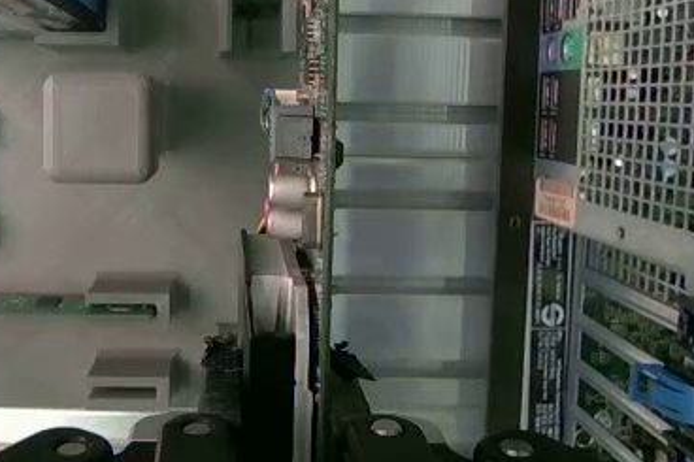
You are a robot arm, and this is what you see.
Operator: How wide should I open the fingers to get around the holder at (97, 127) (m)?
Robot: Around 0.029 m across.
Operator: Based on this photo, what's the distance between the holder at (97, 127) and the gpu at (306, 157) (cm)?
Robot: Around 7.0 cm.
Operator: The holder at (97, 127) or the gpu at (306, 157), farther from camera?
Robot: Farther: the holder
